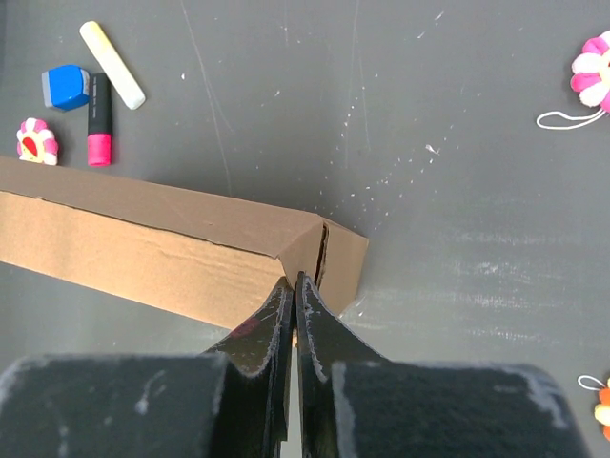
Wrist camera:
1. In this photo, does the box at (x=143, y=248) lie less than 100 mm from the point the shot was taken from?
No.
2. If you measured from the camera, would the surface at (x=575, y=312) or the surface at (x=213, y=157) be closer?
surface at (x=575, y=312)
3. Looking at this photo, what's the depth of the surface at (x=479, y=326) in millimetres? Digits only.
322
